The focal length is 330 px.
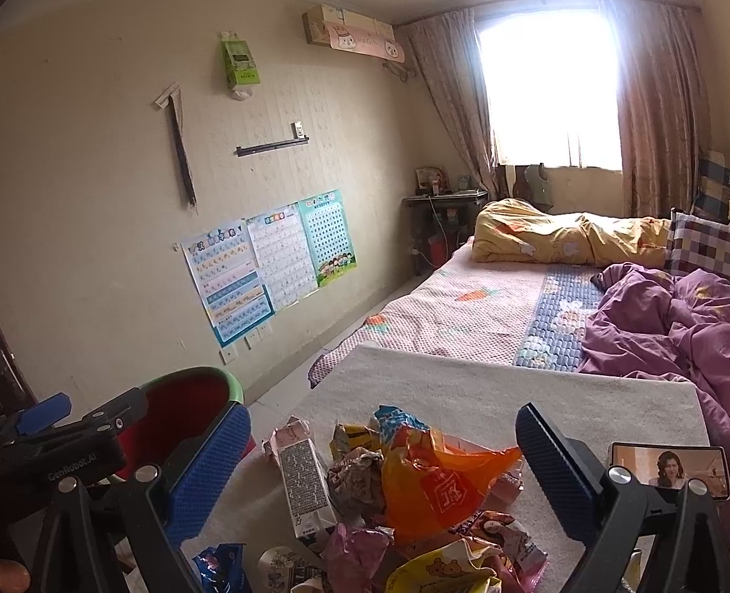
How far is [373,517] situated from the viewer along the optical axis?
214 millimetres

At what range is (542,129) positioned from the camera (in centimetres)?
212.4

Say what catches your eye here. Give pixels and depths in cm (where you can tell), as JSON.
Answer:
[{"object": "phone", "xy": [670, 470]}, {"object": "wrappers", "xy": [436, 489], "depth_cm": 20.1}]

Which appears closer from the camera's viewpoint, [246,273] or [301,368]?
[246,273]

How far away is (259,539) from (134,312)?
1.355 m

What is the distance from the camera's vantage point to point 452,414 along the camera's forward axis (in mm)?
358

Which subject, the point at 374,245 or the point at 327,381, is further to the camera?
the point at 374,245

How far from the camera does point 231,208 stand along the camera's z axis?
1565mm

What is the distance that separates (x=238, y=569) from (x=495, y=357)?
3.031 feet

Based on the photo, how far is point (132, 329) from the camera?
1203 millimetres

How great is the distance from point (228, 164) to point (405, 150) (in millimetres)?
1745

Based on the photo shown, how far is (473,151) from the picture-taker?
2.509 meters

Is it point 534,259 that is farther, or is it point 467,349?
point 534,259

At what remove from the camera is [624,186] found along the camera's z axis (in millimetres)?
1834

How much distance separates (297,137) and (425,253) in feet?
5.194

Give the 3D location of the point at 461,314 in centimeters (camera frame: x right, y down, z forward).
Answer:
(37.1, 6.9, 122.7)

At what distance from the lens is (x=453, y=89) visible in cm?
233.2

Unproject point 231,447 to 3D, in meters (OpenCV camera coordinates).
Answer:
(-0.044, 0.048, 0.091)
